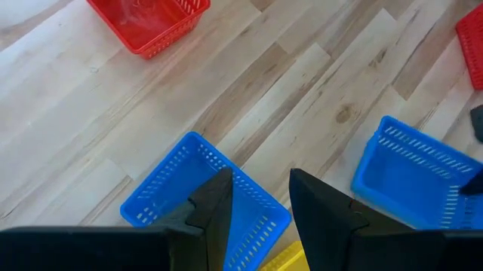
1. Is the gripper more to the left than the blue basket located at x=193, y=162 is?
No.
2. How far left/right, up/down and in/out from the fingertips is the yellow basket located at x=292, y=252 in centimeters?
Using the gripper's own axes, the move from the fingertips to the yellow basket located at x=292, y=252 is 5.1 cm right, 18.4 cm down and 14.1 cm forward.
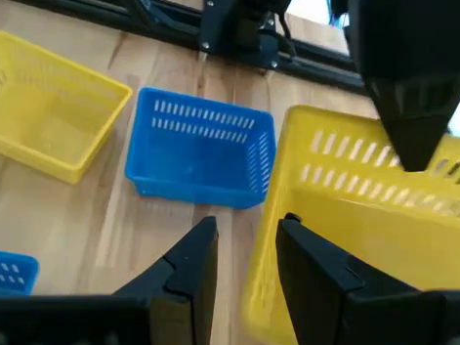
3. Is the gripper more to the left than the yellow basket located at x=20, y=101 is?
No.
